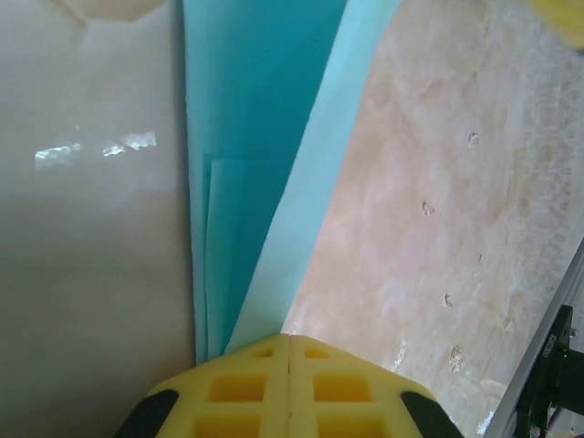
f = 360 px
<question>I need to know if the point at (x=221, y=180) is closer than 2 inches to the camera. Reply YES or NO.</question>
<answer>NO</answer>
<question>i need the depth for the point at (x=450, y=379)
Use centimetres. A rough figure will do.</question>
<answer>It's about 19 centimetres away.</answer>
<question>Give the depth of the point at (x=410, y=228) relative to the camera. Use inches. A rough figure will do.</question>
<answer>The camera is 6 inches from the point at (x=410, y=228).</answer>
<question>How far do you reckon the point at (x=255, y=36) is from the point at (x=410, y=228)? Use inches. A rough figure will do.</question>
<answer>roughly 4 inches</answer>
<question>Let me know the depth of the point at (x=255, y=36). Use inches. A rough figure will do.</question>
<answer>The point at (x=255, y=36) sits about 3 inches away.</answer>
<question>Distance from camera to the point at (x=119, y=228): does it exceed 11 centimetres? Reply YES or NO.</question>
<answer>NO</answer>
